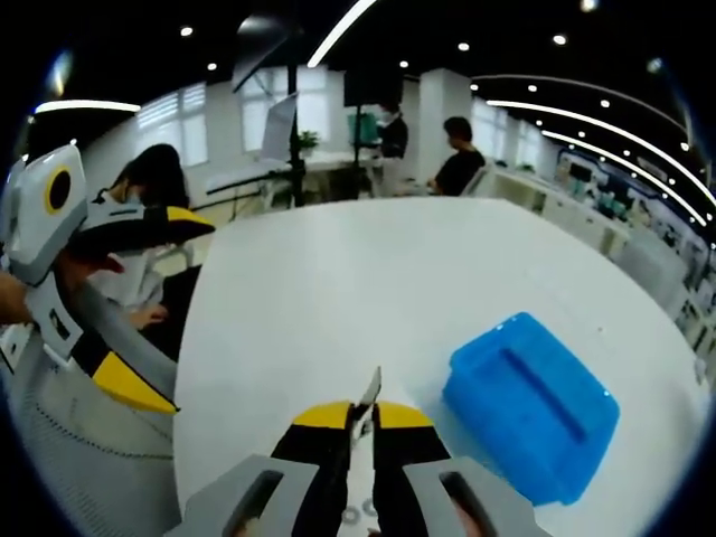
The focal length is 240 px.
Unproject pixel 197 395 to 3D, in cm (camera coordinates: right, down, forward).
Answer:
(-16.7, 11.2, 18.1)

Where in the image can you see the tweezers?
[370, 387]

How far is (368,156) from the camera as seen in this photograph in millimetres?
1991

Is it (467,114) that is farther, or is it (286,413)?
(467,114)

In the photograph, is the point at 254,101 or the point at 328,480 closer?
the point at 328,480

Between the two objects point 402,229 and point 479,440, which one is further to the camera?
point 402,229

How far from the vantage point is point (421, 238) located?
0.482 metres

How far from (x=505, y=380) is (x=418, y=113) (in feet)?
15.569

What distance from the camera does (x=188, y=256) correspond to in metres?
0.805

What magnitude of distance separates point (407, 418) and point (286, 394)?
0.152 meters

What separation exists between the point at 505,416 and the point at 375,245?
14.65 inches

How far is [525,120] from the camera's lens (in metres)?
3.547

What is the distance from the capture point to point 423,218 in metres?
0.590

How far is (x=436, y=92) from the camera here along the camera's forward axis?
2627mm

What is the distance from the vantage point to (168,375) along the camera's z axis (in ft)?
0.627

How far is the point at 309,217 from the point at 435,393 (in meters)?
0.513

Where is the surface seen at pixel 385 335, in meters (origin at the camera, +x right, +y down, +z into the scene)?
(0.028, 0.056, 0.265)

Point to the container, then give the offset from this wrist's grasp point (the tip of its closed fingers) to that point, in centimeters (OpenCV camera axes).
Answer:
(530, 408), offset (16.9, 6.3, 4.5)

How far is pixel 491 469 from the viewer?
13.1cm
